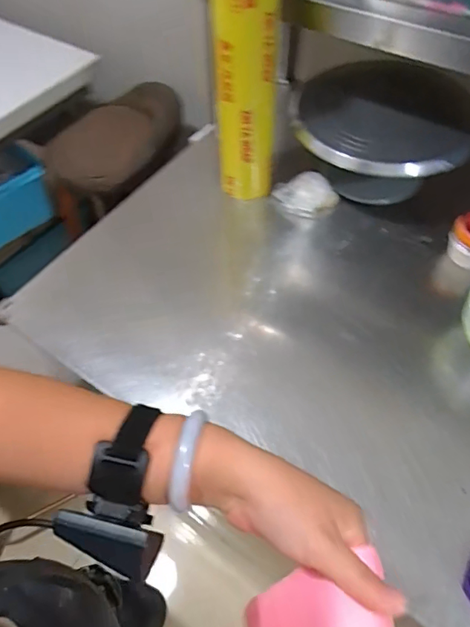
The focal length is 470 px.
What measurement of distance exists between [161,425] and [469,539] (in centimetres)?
40.3

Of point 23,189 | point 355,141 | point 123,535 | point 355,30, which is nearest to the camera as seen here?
point 123,535

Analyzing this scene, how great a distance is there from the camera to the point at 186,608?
3.864 ft

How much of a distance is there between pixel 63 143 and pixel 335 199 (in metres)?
0.852

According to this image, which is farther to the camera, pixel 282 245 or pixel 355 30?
pixel 282 245

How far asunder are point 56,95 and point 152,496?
110.3 centimetres

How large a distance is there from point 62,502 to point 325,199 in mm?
1011

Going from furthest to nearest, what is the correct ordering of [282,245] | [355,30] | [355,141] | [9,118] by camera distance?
[9,118], [282,245], [355,141], [355,30]

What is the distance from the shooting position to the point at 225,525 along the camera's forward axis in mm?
1231

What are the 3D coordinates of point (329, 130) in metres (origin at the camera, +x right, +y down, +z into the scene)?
(0.150, -0.290, 0.734)

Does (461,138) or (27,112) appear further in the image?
(27,112)

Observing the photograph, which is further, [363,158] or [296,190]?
[296,190]

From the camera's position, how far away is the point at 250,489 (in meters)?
0.283

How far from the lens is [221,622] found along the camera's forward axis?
116.1cm

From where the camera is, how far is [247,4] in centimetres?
57.6

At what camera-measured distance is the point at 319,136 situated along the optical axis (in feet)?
2.408

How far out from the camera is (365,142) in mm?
721

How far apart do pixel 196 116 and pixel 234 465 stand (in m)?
1.123

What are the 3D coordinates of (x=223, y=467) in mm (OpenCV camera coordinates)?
(-7, 95, 291)

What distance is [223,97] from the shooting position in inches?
28.20

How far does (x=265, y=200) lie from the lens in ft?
2.757

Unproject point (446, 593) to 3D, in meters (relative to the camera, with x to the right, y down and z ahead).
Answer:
(0.218, 0.289, 0.493)

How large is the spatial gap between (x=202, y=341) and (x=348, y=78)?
1.752 ft
